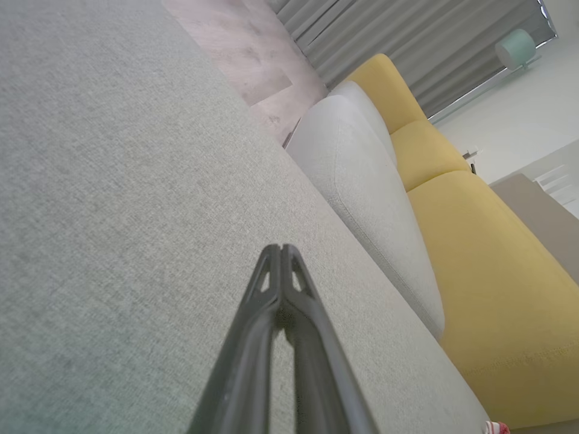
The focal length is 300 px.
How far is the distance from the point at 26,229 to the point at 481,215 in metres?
1.315

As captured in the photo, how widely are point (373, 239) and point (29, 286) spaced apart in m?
0.605

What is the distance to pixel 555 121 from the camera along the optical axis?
5.917ft

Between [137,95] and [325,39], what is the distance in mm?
3484

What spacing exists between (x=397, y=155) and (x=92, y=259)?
2192 mm

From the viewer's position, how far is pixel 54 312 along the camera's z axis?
4.00 inches

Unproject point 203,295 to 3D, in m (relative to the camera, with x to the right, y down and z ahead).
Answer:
(-0.046, 0.042, 0.155)

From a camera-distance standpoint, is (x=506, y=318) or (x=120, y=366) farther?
(x=506, y=318)

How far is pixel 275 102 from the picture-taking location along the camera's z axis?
1.657 meters

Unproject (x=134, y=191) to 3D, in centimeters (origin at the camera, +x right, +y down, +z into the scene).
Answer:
(-8.2, -1.3, 15.4)

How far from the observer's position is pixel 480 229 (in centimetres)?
107.1

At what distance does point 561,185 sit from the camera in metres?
1.594

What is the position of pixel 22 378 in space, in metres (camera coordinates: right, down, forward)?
(-0.087, 0.053, 0.087)

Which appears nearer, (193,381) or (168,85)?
(193,381)

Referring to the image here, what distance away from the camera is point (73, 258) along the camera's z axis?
0.378 ft

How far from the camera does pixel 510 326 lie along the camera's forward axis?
2.404 feet

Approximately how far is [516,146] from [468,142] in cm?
47.1

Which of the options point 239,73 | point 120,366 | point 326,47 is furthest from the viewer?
point 326,47

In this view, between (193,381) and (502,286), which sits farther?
(502,286)

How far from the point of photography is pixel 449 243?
3.642ft

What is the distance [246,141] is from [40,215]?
20.0 centimetres

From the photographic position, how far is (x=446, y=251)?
108.4cm

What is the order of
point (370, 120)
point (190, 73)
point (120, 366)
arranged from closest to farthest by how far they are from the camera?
1. point (120, 366)
2. point (190, 73)
3. point (370, 120)
